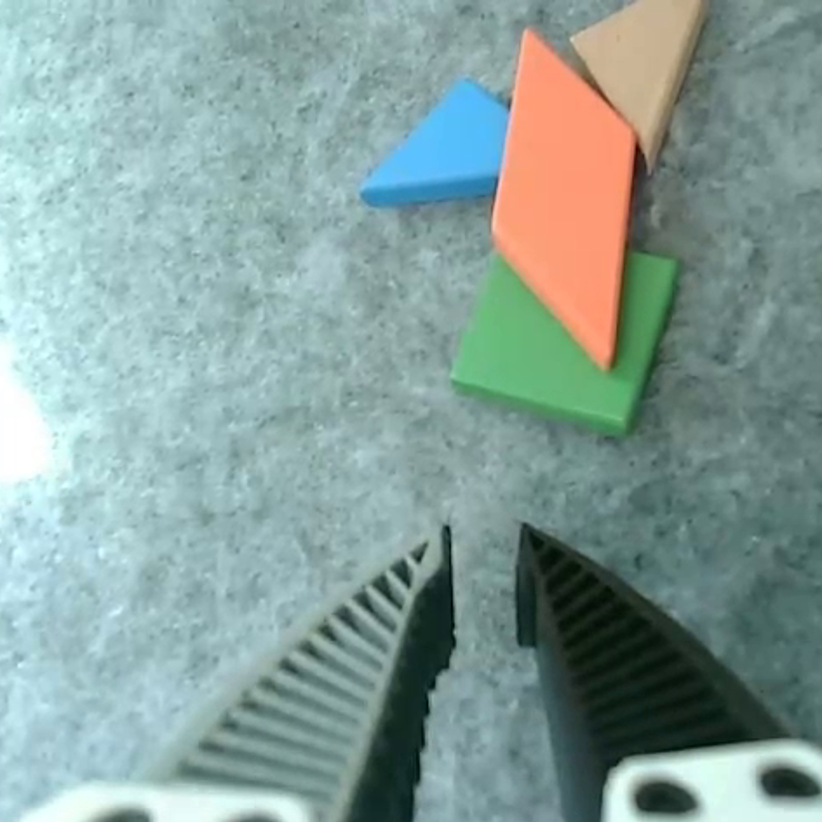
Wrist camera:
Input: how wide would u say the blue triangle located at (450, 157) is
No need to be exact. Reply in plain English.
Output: It measures about 2 cm.
